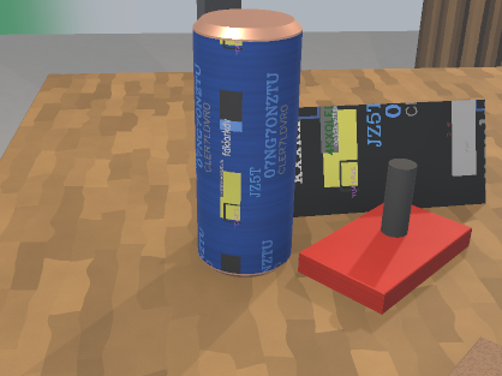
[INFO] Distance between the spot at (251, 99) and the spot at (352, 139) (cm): 13 cm
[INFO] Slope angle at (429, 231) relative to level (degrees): 0°
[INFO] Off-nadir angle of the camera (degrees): 64°
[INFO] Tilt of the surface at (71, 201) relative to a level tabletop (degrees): 0°
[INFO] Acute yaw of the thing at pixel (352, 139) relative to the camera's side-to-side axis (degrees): 10°
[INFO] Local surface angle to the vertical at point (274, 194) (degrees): 0°
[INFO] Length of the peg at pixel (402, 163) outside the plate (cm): 4 cm
